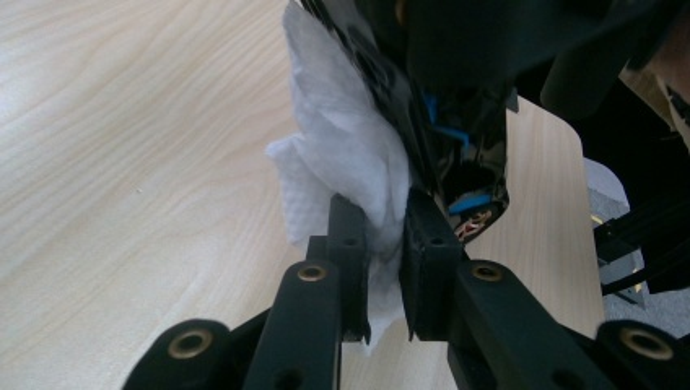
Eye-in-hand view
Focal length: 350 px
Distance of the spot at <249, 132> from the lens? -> About 221 mm
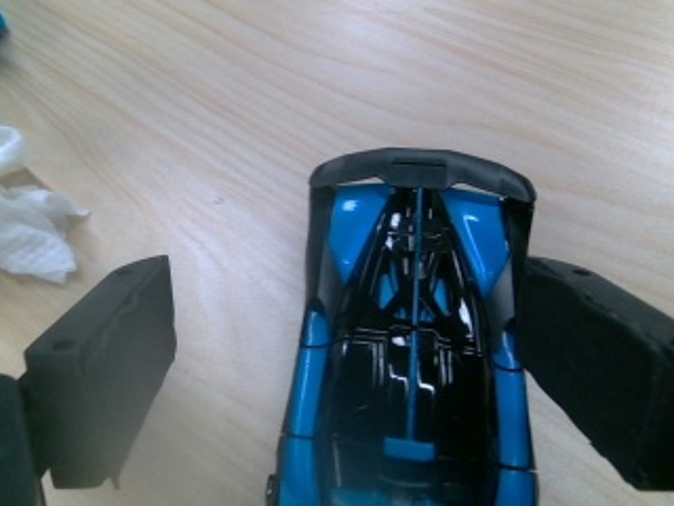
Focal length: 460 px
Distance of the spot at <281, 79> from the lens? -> About 211 mm
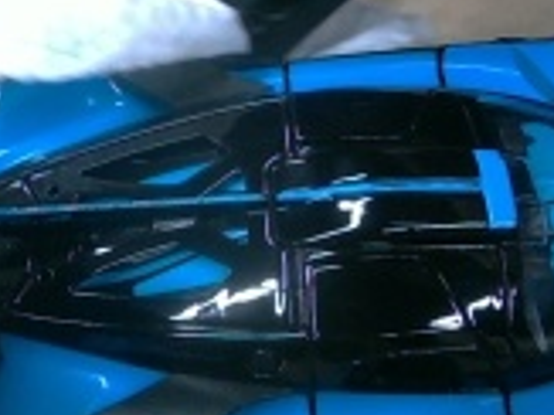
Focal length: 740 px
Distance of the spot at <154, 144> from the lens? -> About 94 mm
